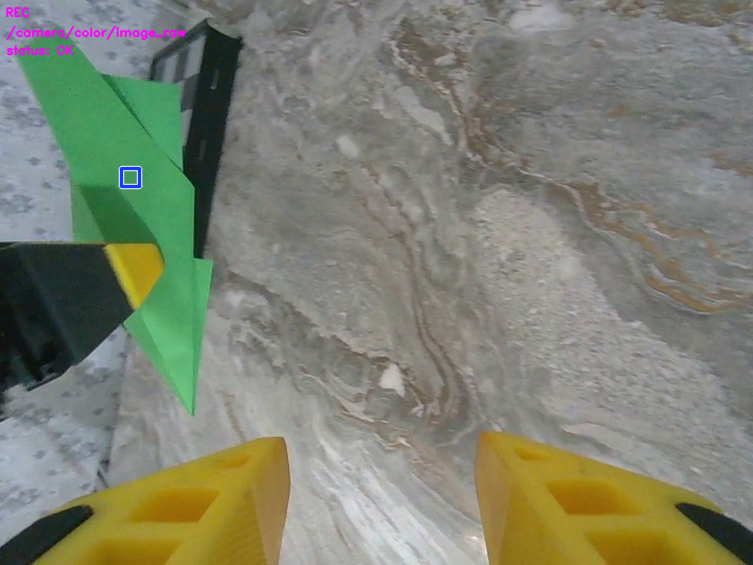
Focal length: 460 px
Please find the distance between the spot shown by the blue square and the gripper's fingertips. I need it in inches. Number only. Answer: 9.0
